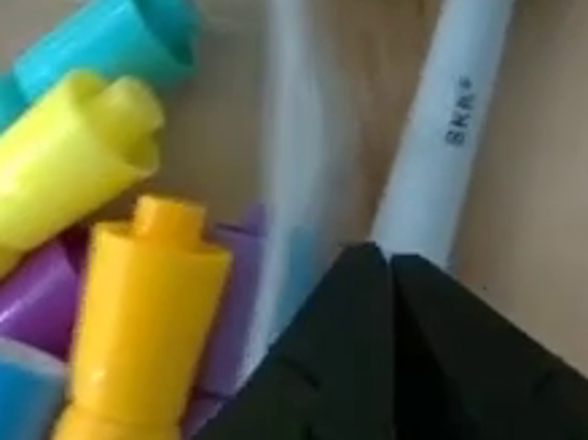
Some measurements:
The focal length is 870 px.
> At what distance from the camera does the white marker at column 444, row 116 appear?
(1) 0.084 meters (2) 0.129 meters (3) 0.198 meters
(2) 0.129 meters
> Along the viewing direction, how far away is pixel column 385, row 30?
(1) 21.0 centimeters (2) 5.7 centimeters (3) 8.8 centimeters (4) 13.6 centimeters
(4) 13.6 centimeters
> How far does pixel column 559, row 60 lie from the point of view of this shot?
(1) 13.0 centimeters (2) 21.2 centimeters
(1) 13.0 centimeters
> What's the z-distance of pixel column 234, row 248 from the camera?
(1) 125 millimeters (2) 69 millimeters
(1) 125 millimeters
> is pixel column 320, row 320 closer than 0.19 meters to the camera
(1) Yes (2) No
(1) Yes
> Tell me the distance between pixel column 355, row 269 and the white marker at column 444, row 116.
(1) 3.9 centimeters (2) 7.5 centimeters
(1) 3.9 centimeters
